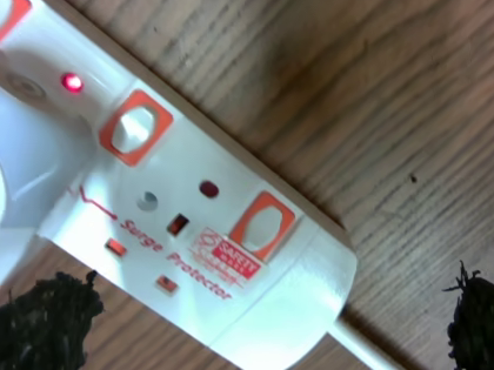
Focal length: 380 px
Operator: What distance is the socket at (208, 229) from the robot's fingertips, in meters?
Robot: The fingertips are 0.046 m from the socket at (208, 229).
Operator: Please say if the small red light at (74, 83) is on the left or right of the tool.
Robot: The answer is left.
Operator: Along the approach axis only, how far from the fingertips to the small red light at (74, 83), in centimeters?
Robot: Approximately 4.6 cm.
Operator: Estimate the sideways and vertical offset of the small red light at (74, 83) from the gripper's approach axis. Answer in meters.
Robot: The sideways and vertical offset from the gripper's axis to the small red light at (74, 83) is 0.064 m to the left and 0.042 m up.
